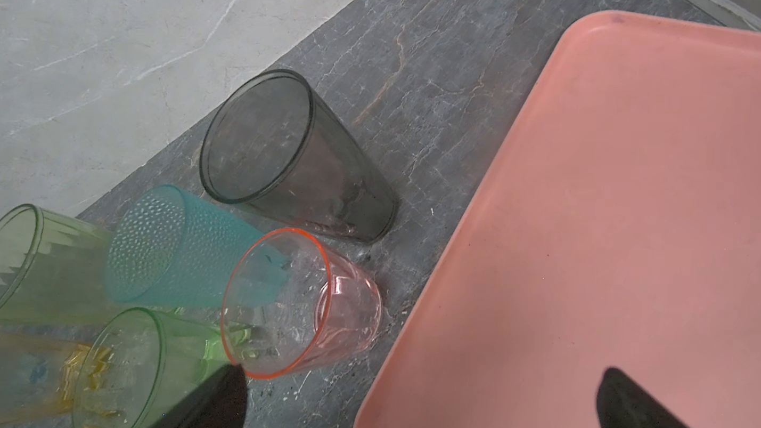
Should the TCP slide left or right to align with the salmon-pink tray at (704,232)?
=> right
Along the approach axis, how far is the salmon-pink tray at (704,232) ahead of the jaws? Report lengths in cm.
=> 12.4 cm
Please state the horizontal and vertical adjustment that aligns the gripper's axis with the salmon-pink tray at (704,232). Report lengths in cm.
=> right by 18.3 cm / down by 4.4 cm
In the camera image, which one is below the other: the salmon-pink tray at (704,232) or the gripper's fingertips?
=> the gripper's fingertips
